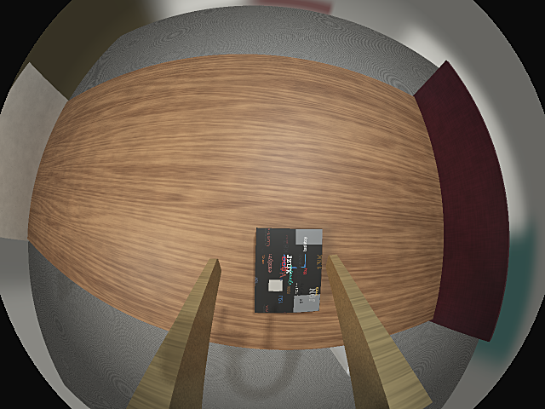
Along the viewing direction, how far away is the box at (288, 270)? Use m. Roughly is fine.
approximately 0.31 meters
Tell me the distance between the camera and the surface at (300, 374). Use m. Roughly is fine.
approximately 1.01 meters
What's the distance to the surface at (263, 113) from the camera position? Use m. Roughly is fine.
approximately 0.41 meters
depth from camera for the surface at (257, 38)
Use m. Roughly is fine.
approximately 1.68 meters
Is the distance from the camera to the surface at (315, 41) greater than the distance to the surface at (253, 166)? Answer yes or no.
yes
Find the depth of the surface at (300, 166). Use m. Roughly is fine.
approximately 0.39 meters
